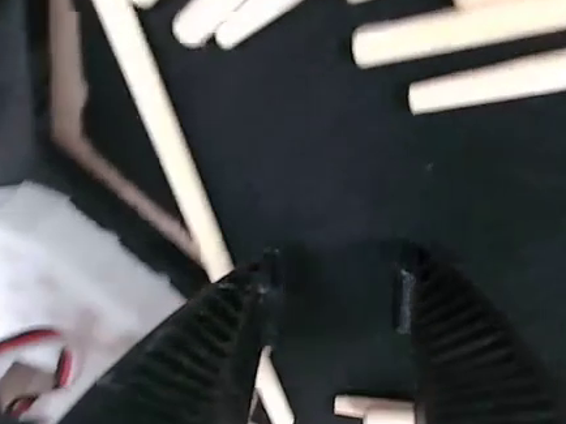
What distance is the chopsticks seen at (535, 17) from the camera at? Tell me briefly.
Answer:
It's 0.087m away.
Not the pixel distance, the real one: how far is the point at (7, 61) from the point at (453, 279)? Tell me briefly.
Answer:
Straight line: 0.097m.
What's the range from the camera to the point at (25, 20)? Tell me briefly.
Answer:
Roughly 0.114m.
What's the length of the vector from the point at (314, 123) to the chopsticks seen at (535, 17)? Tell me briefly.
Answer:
About 0.043m apart.
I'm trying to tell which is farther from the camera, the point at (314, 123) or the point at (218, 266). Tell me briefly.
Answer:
the point at (218, 266)
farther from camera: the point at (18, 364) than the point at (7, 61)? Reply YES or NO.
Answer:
YES
